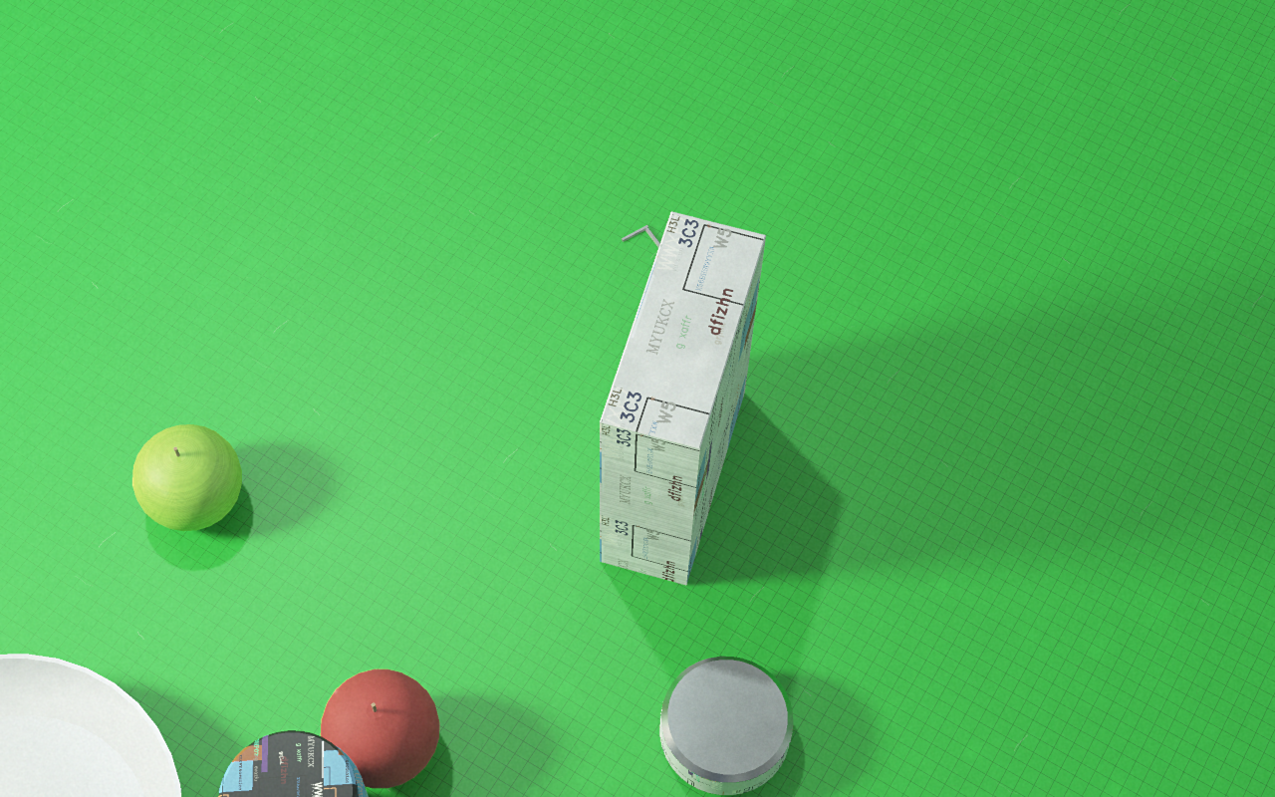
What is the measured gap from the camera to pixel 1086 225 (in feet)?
4.862

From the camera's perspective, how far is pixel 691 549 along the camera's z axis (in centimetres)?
129.7

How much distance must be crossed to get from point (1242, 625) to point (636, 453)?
0.452m

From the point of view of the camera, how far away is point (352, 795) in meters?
1.133

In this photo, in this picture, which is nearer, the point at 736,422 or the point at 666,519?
the point at 666,519

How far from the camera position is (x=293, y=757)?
1.143 m

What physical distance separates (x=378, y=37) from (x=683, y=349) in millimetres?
507

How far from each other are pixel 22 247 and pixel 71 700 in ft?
1.220

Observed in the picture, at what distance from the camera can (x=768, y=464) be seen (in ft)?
4.531

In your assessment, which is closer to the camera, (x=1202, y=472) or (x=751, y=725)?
(x=751, y=725)

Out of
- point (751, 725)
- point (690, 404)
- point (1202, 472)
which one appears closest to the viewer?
point (690, 404)

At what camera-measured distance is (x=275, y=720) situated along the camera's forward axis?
1.286 m

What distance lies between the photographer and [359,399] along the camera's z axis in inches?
55.12

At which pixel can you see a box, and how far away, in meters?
[677, 397], 1.171 meters

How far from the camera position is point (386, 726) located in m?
1.214

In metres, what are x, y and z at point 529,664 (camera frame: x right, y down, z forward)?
(-0.072, 0.178, 1.307)

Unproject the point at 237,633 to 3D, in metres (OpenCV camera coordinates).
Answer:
(-0.268, 0.157, 1.314)

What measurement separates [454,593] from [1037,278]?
49.3 cm
